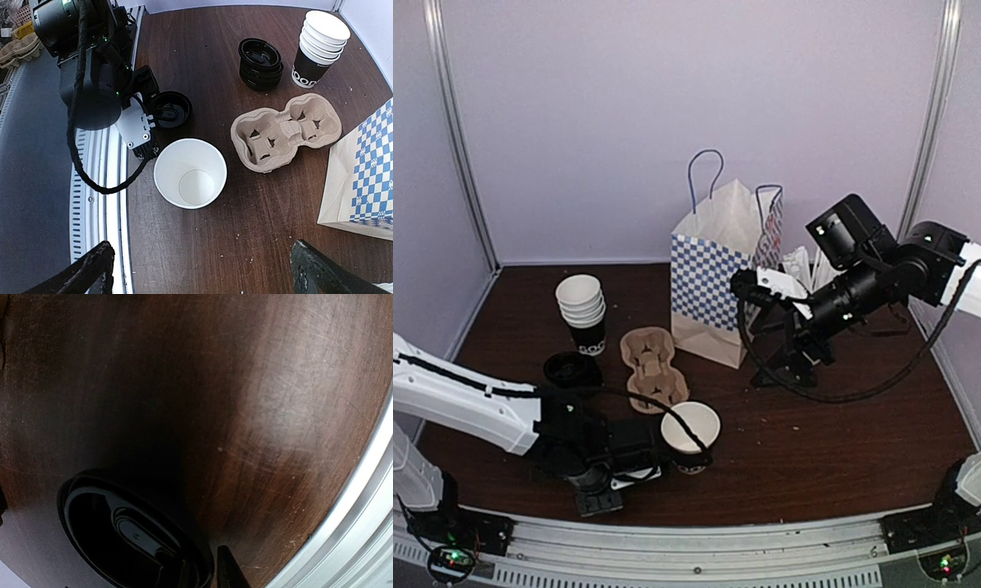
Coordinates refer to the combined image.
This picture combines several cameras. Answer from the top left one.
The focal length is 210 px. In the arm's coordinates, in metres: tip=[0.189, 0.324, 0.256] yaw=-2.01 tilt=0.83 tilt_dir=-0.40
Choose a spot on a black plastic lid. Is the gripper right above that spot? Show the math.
Black plastic lid: at (171, 110)
Spot straight below the gripper: (209, 239)
Offset right in the picture ≈ -0.065 m
Offset up in the picture ≈ 0.232 m
Picture right, in the arm's axes = (cos(yaw), sin(yaw)) = (cos(-2.01), sin(-2.01)) = (-0.425, -0.905)
Picture up, in the arm's axes = (-sin(yaw), cos(yaw)) = (0.905, -0.425)
Move = offset right · picture right + offset up · picture up = -0.065 · (-0.425, -0.905) + 0.232 · (0.905, -0.425) = (0.238, -0.040) m
Target = tip + move = (0.189, 0.324) + (0.238, -0.040) = (0.427, 0.284) m
Length of the move = √(0.238² + (-0.040)²) = 0.241 m
Lined up (within 0.02 m)? 0.241 ≥ 0.02, so no
